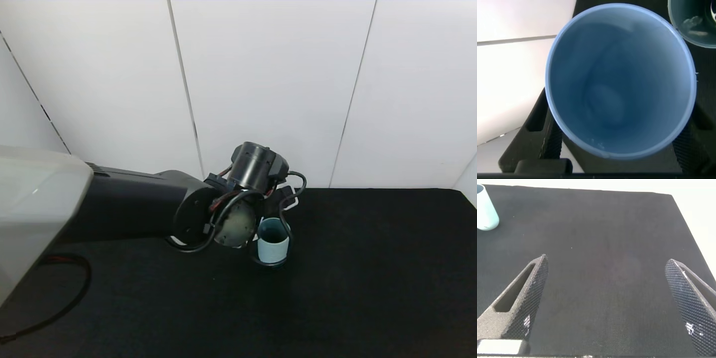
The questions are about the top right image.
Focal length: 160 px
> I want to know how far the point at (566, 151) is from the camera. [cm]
61.0 cm
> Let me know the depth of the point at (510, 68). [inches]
15.1 in
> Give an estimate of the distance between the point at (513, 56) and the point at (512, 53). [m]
0.009 m
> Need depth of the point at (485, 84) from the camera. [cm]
37.7 cm
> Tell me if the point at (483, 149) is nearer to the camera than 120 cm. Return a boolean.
true
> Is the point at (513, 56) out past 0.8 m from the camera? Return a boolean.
false
